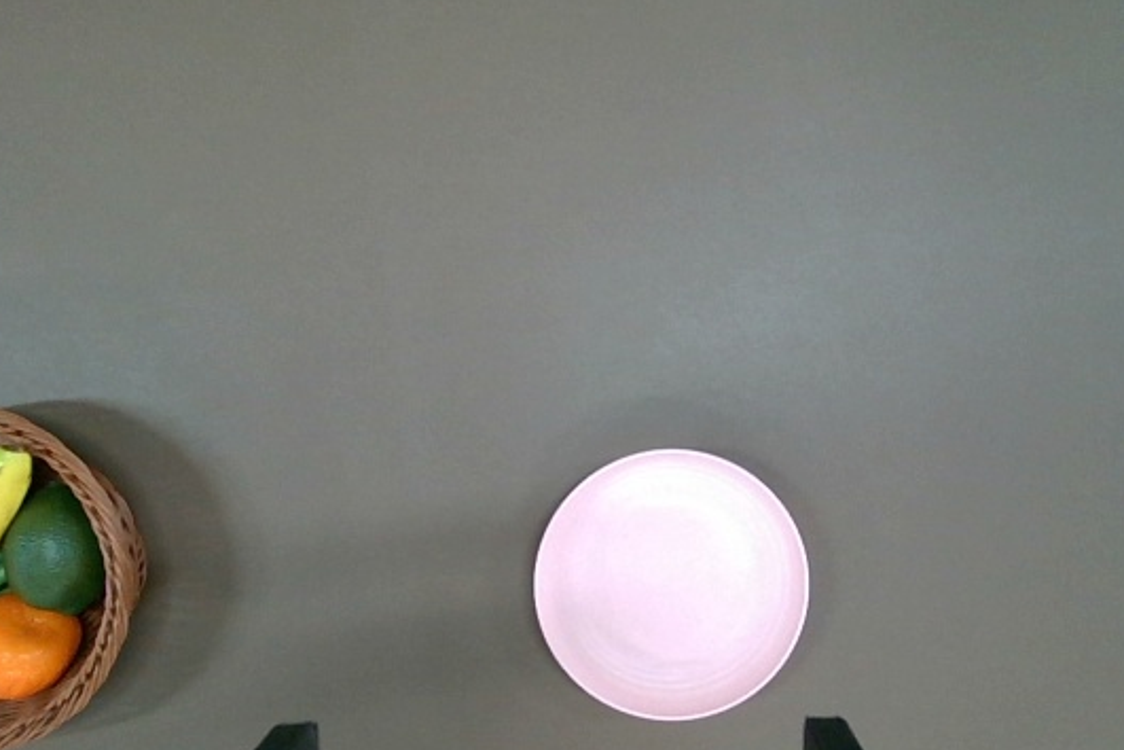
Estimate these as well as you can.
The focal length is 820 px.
Prompt: Set down on a tray, which would leave less free space on it, the pink plate at pixel <669, 560> or the green fruit at pixel <53, 560>?
A. the green fruit B. the pink plate
Response: B.

Prompt: Which way should the gripper drift, left or right, to bump into the green fruit at pixel <53, 560>?
A. left B. right
Response: A.

Prompt: If the green fruit at pixel <53, 560> were set centered on the pink plate at pixel <669, 560>, would some of the pink plate at pixel <669, 560> still show around it when seen from above?
A. yes B. no
Response: A.

